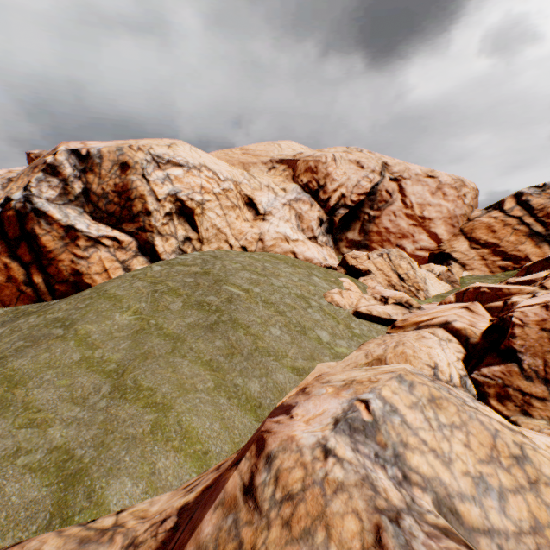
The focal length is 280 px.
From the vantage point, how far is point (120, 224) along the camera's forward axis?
2467 cm

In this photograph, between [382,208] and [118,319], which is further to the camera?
[382,208]

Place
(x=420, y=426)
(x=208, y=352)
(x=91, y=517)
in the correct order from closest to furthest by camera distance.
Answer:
(x=420, y=426) < (x=91, y=517) < (x=208, y=352)

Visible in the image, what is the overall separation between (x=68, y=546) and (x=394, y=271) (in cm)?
2840

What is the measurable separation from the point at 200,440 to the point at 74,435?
440 cm

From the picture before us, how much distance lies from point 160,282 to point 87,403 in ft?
35.5

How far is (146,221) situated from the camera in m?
24.4

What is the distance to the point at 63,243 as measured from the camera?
2251cm

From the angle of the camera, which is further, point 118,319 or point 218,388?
point 118,319

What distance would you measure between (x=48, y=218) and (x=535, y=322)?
1260 inches

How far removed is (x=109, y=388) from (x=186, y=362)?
129 inches

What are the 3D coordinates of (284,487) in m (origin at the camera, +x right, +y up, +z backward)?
(0.12, -2.58, -3.36)

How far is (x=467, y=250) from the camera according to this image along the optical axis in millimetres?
36009

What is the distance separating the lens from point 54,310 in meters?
18.0

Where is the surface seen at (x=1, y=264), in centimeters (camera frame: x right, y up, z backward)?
(-2241, 86, -2267)

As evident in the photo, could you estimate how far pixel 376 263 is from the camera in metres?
28.6

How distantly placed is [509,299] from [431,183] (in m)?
28.5

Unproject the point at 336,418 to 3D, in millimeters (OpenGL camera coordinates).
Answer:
(932, -2174, -4198)

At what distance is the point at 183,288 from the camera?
19921 mm

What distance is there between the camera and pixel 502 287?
18395 mm

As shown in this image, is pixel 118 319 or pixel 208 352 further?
pixel 118 319

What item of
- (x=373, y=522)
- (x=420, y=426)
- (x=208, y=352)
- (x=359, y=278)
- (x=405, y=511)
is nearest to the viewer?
(x=373, y=522)

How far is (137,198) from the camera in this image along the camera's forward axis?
2456cm
